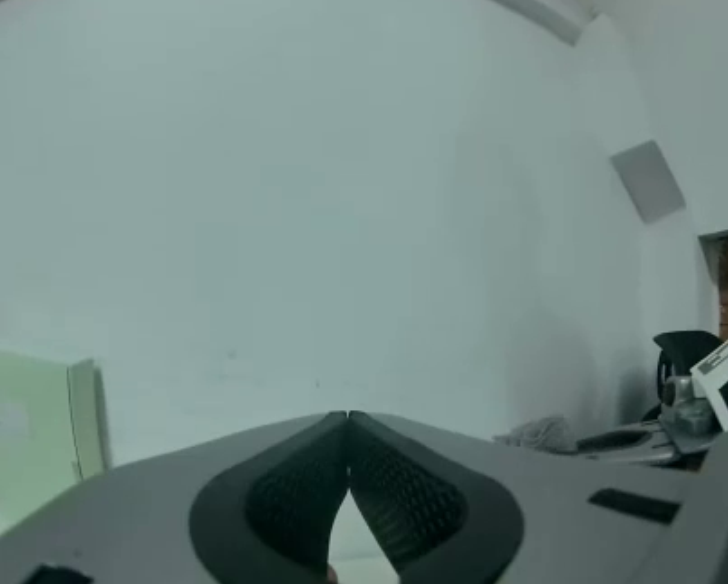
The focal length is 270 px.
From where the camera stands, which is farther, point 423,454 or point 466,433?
point 466,433

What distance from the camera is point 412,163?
0.43 m

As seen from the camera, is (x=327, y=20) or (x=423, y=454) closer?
(x=423, y=454)

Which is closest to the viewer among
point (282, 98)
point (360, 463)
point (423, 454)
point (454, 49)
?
point (423, 454)

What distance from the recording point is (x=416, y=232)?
1.393ft

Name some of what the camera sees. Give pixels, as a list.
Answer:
- pale green flat board (24, 416)

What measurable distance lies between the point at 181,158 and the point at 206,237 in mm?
141

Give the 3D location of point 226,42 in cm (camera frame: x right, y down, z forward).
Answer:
(-25.2, -46.7, 35.9)

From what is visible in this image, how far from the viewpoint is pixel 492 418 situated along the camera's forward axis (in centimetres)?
44.3

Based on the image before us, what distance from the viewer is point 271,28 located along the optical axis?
380 millimetres

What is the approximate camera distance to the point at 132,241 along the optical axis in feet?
1.05

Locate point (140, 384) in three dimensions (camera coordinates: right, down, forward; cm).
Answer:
(-32.1, 13.9, 31.6)

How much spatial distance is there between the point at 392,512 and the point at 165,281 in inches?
15.57

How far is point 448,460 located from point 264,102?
19.99 inches

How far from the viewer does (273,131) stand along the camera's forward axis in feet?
1.24

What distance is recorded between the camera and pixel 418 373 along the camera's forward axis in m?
0.41

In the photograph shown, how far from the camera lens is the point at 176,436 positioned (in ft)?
1.06

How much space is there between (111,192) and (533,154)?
804 mm
